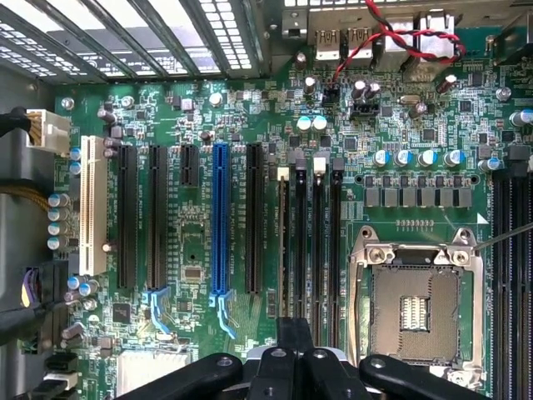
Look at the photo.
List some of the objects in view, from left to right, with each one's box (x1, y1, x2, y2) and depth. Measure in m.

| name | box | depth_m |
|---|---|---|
| cylindrical capacitor | [47, 193, 70, 208] | 0.208 |
| cylindrical capacitor | [47, 208, 69, 222] | 0.207 |
| white expansion slot | [79, 136, 107, 276] | 0.199 |
| cylindrical capacitor | [97, 108, 117, 124] | 0.207 |
| black expansion slot | [117, 146, 138, 289] | 0.205 |
| black expansion slot | [147, 146, 168, 290] | 0.200 |
| blue expansion slot | [209, 143, 236, 339] | 0.195 |
| black expansion slot | [245, 143, 265, 294] | 0.196 |
| cylindrical capacitor | [296, 116, 311, 133] | 0.193 |
| cylindrical capacitor | [303, 76, 316, 95] | 0.193 |
| cylindrical capacitor | [312, 116, 327, 133] | 0.192 |
| cylindrical capacitor | [351, 80, 366, 100] | 0.187 |
| cylindrical capacitor | [373, 150, 390, 168] | 0.189 |
| cylindrical capacitor | [394, 150, 412, 168] | 0.187 |
| cylindrical capacitor | [408, 102, 427, 119] | 0.183 |
| cylindrical capacitor | [418, 150, 437, 168] | 0.186 |
| cylindrical capacitor | [436, 74, 457, 94] | 0.182 |
| cylindrical capacitor | [443, 150, 465, 168] | 0.185 |
| cylindrical capacitor | [478, 158, 501, 172] | 0.183 |
| cylindrical capacitor | [510, 109, 533, 128] | 0.184 |

